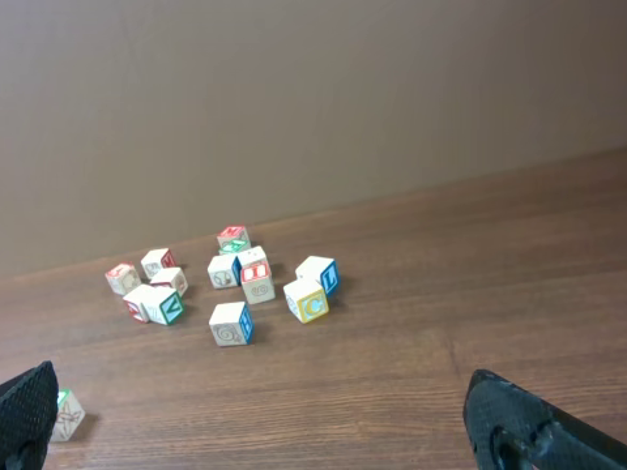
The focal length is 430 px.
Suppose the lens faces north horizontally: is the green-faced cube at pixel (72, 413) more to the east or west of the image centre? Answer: west
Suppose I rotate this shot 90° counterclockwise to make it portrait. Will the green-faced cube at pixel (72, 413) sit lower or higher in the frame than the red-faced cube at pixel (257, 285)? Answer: lower
